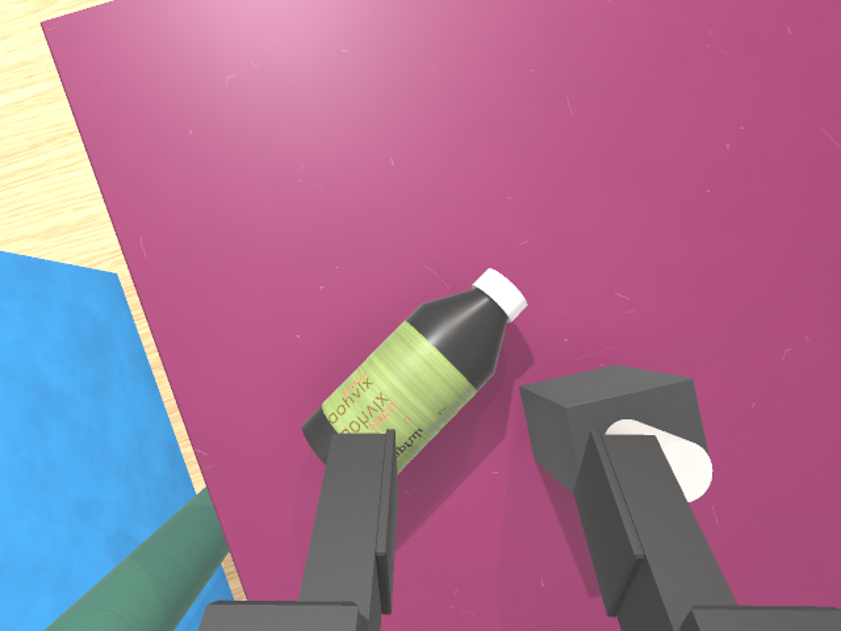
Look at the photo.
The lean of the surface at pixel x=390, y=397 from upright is 77°.
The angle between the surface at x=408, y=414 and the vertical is 78°.
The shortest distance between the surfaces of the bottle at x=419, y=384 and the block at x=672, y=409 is 2.5 centimeters.
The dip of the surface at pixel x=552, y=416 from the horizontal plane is 90°.
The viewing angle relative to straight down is 4°.
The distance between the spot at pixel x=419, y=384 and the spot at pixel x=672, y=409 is 11.9 centimeters.
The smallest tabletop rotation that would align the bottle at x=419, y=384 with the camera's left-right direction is 45°.
